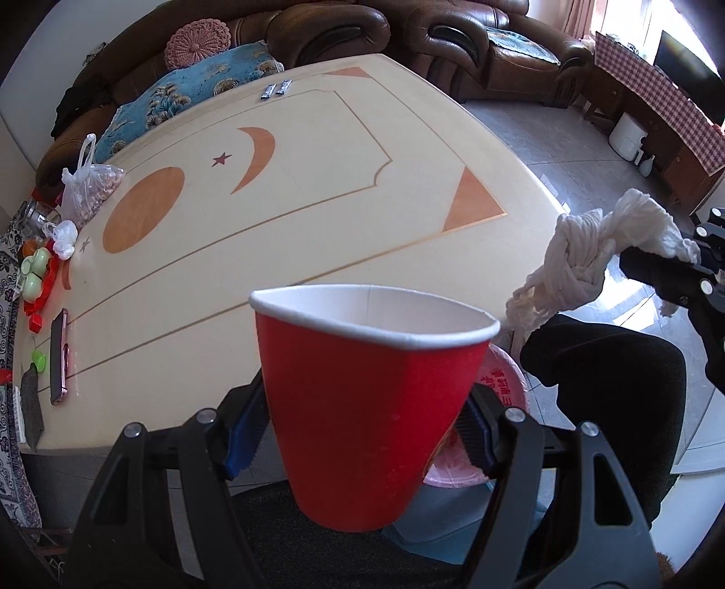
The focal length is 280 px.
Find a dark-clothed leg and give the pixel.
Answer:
[612,385]

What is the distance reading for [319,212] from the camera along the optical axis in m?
0.323

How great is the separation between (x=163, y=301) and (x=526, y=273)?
0.436 m

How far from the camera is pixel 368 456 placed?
6.5cm

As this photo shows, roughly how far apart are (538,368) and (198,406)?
651 mm

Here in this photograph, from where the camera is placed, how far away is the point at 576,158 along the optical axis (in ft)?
3.490

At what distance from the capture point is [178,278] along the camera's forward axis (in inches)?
11.63

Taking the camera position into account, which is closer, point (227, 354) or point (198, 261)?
point (227, 354)

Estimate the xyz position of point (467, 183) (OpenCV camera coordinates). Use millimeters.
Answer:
(141, -145, 338)

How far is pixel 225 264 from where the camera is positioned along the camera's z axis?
299 millimetres

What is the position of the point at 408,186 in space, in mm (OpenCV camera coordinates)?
(59, -134, 336)

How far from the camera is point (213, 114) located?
0.481 m

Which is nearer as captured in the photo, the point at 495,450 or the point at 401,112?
the point at 495,450

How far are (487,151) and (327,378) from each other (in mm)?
443

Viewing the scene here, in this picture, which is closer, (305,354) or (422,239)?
(305,354)

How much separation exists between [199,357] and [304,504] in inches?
8.95

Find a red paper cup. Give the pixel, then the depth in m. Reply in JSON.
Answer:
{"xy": [363, 399], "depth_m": 0.061}

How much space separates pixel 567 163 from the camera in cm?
103.7

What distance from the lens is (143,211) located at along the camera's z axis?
0.359 m
